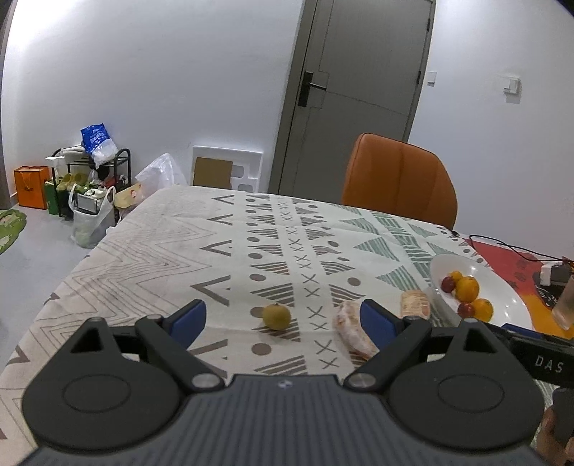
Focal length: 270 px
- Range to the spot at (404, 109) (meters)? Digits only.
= 1.54
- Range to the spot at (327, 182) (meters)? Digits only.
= 1.78
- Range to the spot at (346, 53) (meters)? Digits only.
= 1.34
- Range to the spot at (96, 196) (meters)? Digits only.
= 1.28
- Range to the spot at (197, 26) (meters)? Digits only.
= 1.18
